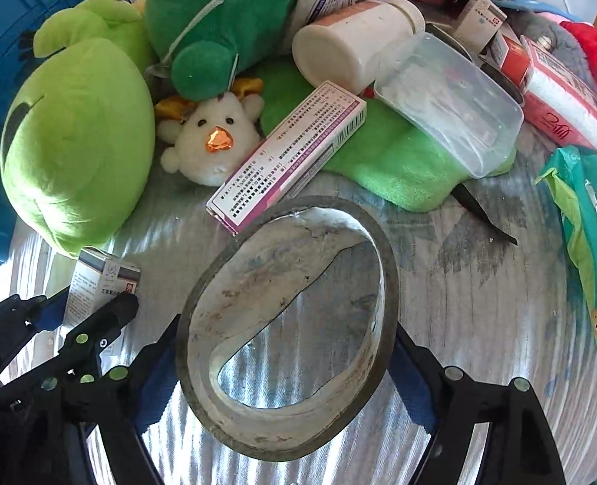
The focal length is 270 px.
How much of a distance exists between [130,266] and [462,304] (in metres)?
0.188

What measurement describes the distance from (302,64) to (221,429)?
19.2cm

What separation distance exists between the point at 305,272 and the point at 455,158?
109 mm

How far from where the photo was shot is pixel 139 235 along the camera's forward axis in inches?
6.17

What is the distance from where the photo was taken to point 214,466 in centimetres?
10.9

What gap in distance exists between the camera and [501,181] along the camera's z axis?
13.4 centimetres

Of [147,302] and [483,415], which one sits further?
[147,302]

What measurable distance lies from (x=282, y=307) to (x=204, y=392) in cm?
5.1

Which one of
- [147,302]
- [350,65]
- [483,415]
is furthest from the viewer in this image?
[147,302]

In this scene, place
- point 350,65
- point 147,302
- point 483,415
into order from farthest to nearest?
point 147,302 → point 350,65 → point 483,415

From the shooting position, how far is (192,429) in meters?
0.117

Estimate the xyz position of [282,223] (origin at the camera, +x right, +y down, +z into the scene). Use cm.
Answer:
(-0.6, -0.7, 10.7)

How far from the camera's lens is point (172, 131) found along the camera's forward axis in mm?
146

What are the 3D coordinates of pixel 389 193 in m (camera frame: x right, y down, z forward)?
(0.048, -0.026, 0.135)

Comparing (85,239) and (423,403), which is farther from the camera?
(85,239)

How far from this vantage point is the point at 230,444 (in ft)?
0.240

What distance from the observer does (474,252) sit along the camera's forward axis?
0.413 ft

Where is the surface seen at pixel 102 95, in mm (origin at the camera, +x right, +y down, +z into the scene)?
(-80, -62, 76)

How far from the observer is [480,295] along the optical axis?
11.9cm

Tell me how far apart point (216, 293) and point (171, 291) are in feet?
0.192

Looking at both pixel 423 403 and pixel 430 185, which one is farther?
pixel 430 185

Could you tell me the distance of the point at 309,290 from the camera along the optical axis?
0.437 ft

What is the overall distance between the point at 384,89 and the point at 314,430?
0.172 meters
